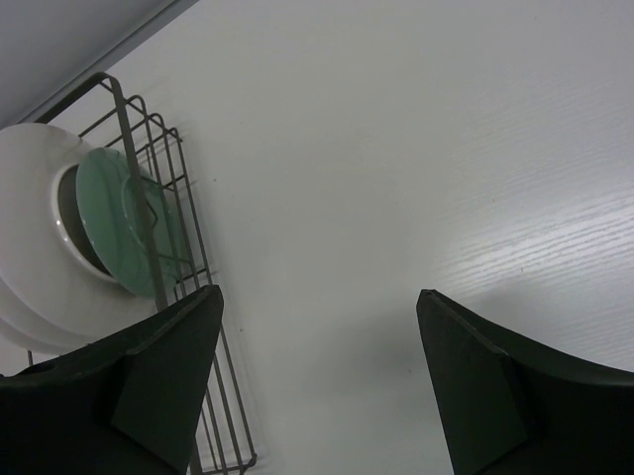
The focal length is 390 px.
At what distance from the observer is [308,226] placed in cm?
37.9

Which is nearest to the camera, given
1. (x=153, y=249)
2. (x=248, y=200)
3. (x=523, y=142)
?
(x=523, y=142)

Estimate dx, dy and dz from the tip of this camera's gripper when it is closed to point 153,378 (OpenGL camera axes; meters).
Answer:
(-0.037, -0.010, 0.059)

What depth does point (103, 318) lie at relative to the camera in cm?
33.6

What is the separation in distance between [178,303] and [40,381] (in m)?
0.063

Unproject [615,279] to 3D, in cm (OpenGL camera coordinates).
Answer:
(20.4, -2.6, -27.0)

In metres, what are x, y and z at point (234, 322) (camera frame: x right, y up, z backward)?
(-0.094, -0.083, -0.405)

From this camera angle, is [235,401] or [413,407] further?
[235,401]

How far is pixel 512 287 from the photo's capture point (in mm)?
298

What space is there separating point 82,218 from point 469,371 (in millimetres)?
315

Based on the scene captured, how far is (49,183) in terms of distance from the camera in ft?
1.016

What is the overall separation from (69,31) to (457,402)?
0.676 m

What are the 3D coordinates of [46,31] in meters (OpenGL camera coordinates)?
(-0.383, 0.291, -0.531)

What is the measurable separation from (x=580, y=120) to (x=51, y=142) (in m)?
0.432

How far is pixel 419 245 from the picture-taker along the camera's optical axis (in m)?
0.331

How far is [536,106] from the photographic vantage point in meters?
0.302

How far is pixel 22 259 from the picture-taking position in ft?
0.921

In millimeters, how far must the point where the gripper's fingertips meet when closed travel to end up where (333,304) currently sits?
214

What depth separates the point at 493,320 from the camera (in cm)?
30.1

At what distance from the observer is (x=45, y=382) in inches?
2.40

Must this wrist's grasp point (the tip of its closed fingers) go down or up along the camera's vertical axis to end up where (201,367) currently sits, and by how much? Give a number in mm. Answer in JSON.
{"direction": "down", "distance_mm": 19}

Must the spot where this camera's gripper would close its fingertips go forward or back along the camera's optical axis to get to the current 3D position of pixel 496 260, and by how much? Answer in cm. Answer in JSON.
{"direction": "forward", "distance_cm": 15.5}

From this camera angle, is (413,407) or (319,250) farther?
(319,250)

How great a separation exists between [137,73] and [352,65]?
0.310 meters

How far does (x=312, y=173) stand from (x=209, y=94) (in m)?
0.175

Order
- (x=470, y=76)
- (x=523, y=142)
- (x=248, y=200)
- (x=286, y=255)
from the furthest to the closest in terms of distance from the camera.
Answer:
(x=248, y=200) > (x=286, y=255) > (x=470, y=76) > (x=523, y=142)

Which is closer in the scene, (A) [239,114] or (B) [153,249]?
(B) [153,249]
